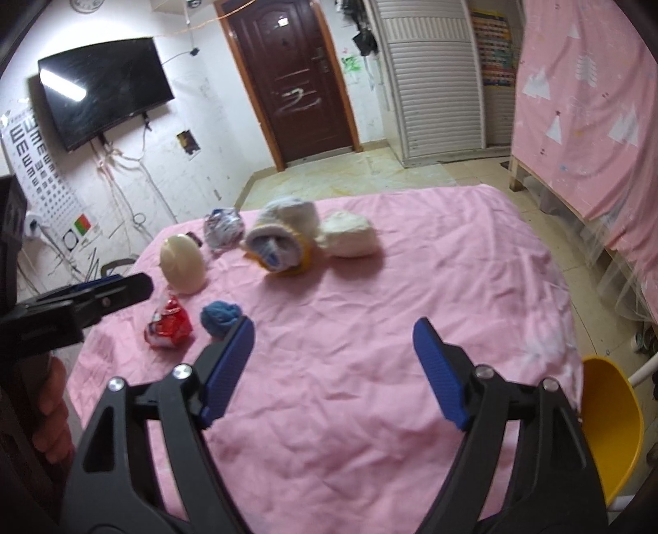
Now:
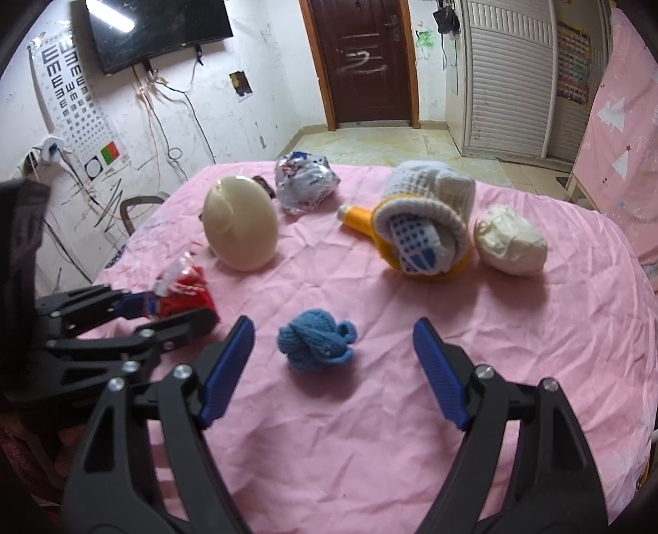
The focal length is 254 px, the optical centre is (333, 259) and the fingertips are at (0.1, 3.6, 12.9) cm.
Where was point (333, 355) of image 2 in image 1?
[224, 320]
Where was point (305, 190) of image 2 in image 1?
[222, 235]
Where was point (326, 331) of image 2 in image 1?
[219, 308]
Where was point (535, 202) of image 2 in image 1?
[390, 198]
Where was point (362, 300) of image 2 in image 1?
[251, 294]
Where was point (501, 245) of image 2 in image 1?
[324, 239]
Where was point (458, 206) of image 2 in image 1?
[297, 222]
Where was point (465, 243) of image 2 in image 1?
[298, 244]
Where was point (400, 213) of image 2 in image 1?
[255, 237]
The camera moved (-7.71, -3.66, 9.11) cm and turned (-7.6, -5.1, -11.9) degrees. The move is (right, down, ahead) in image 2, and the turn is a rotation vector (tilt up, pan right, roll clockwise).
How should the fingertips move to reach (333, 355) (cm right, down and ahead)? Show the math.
In image 1: (224, 320)
Lens distortion: small
With the camera's turn undone = (224, 320) rotated by (7.6, 5.1, 11.9) degrees = (245, 264)
Disparity in y = 264 - 355 = -91 px
Pixels from centre = 264 - 259 = 5 px
Depth = (focal length * move down - pixels from centre * move ahead) / disparity = (254 * (-3.66) - 5 * 9.11) / (-91) = (-929.64 - 45.55) / (-91) = -975.19 / (-91) = 10.7 cm
Right of the camera ≈ 0.0 cm
Down from the camera ≈ 4.3 cm
Offset = (right, down, depth) - fingertips = (0.0, 4.3, 10.7) - (0.1, 3.6, 12.9) = (-0.1, 0.7, -2.2) cm
Would closing now pinch that exact spot? yes
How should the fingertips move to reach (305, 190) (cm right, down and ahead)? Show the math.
In image 1: (222, 235)
Lens distortion: too large to triangulate
Estimated depth ≈ 21.3 cm
Right of the camera = (x - centre x) * depth / focal length = (305 - 333) * 21.3 / 254 = -2.3 cm
Down from the camera = (y - centre y) * depth / focal length = (190 - 259) * 21.3 / 254 = -5.8 cm
Offset = (right, down, depth) - fingertips = (-2.3, -5.8, 21.3) - (0.1, 3.6, 12.9) = (-2.4, -9.4, 8.4) cm
Would closing now pinch that exact spot? no
